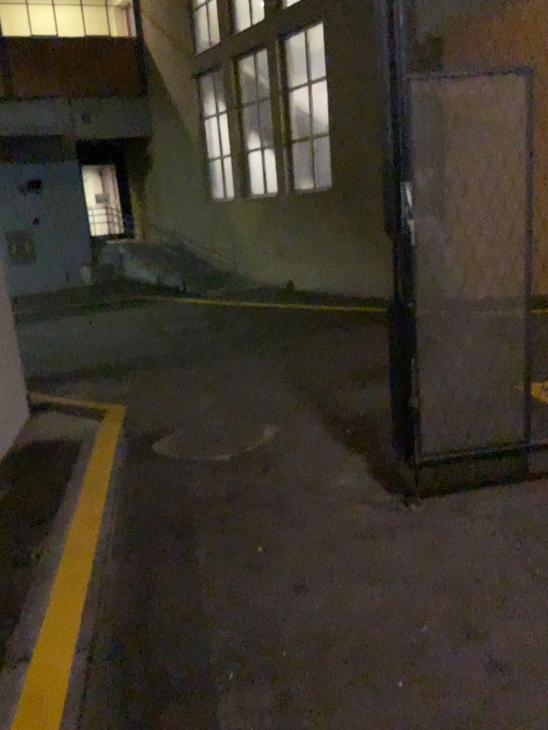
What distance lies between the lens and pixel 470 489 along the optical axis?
11.3 feet

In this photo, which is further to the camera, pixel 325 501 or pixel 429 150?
pixel 325 501

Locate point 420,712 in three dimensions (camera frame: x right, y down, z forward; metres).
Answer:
(0.43, 1.02, 2.00)

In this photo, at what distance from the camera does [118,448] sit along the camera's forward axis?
450 centimetres

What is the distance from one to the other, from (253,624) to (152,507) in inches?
48.1

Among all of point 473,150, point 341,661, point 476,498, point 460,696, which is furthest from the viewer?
point 476,498

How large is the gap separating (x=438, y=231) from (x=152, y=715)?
2.32m

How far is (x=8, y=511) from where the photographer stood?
11.6ft

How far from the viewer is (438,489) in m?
3.47

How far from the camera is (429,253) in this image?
3.18 m

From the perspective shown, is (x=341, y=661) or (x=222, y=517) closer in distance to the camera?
(x=341, y=661)

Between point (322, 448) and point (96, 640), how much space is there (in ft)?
6.77

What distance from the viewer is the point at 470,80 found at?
119 inches

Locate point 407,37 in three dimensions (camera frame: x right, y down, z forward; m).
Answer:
(0.59, -1.44, 2.97)

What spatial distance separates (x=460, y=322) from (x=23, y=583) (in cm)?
230

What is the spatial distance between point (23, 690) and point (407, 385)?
81.1 inches

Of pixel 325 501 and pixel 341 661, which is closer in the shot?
pixel 341 661

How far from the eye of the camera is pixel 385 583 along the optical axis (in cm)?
269

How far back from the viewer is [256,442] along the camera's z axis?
173 inches

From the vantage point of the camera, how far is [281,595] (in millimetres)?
2662

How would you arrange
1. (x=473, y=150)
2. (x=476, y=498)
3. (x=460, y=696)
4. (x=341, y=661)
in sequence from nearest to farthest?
1. (x=460, y=696)
2. (x=341, y=661)
3. (x=473, y=150)
4. (x=476, y=498)

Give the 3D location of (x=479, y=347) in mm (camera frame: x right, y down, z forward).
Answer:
(1011, -84, 3332)

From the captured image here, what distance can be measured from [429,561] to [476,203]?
162 cm
